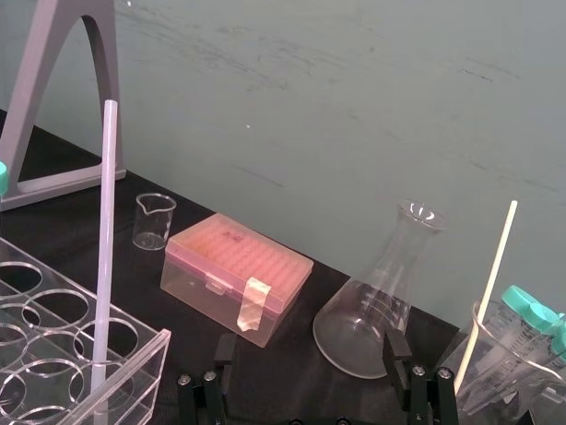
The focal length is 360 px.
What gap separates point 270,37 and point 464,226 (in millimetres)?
489

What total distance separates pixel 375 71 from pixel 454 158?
0.661 ft

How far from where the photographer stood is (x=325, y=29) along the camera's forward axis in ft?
2.044

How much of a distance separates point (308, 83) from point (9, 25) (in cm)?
72.5

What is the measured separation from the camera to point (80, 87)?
83.0 centimetres

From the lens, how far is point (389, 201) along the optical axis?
26.63 inches

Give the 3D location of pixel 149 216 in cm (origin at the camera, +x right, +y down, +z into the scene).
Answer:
(-13.2, 0.4, 36.1)

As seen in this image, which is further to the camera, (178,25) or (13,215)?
(178,25)

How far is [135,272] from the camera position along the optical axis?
34.7 cm

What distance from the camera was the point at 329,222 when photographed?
73.0 centimetres

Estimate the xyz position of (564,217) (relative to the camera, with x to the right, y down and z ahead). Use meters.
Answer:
(0.465, 0.008, 0.585)

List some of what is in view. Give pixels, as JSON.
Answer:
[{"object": "stirring rod", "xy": [103, 246]}]

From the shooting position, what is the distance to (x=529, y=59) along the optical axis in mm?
540

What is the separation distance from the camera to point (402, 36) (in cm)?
58.8

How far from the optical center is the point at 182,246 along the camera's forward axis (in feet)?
1.016

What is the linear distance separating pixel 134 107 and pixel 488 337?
0.794m

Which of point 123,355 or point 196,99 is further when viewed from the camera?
point 196,99

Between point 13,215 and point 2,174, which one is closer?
point 2,174
